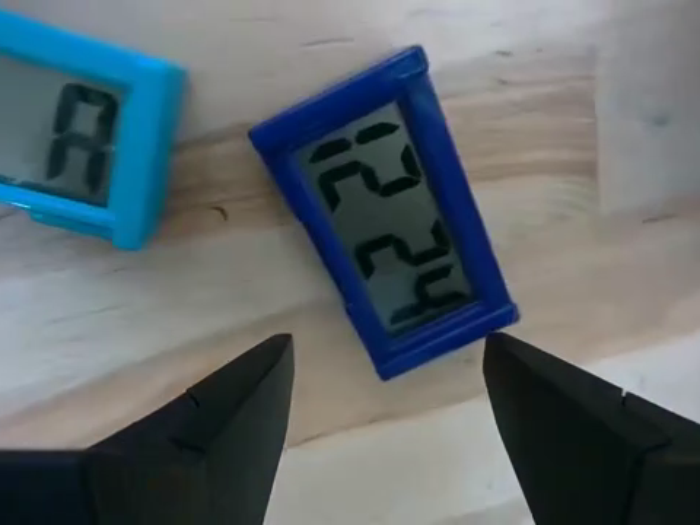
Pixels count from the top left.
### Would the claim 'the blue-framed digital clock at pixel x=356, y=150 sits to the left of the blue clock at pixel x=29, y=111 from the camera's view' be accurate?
no

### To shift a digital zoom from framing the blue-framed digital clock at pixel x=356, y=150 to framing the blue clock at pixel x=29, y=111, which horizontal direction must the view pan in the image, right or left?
left

